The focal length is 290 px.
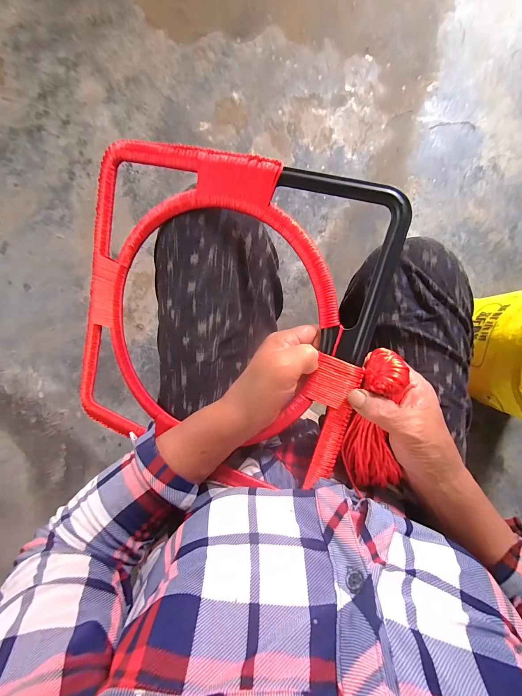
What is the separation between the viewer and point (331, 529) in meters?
0.231

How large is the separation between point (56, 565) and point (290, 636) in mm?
195

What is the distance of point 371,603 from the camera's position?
0.619 feet

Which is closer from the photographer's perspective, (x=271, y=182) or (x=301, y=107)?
(x=271, y=182)

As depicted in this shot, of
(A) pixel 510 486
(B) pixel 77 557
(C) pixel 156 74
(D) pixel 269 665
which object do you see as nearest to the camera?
(D) pixel 269 665

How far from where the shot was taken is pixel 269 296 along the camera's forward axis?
36.1 cm

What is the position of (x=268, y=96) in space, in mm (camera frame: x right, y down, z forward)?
(19, -644, 730)

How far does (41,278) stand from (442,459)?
0.940 meters

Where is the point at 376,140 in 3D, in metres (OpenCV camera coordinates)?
(0.287, -0.515, 0.709)

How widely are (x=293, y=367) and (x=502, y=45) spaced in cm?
103.0

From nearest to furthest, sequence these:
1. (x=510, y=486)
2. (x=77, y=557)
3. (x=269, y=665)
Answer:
(x=269, y=665) → (x=77, y=557) → (x=510, y=486)

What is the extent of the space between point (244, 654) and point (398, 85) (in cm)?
104.2

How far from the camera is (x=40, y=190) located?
760 millimetres

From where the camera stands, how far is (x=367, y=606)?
187mm

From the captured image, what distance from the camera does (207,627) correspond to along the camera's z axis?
0.178 m

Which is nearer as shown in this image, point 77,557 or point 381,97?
point 77,557

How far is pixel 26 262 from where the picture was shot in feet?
2.484

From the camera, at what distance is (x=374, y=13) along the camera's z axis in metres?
0.715

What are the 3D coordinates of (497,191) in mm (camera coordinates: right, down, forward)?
(573, -381, 693)

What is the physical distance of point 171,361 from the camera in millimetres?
323

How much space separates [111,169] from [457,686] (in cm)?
50.6

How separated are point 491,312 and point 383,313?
1.311 ft

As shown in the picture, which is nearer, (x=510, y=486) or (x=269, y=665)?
(x=269, y=665)
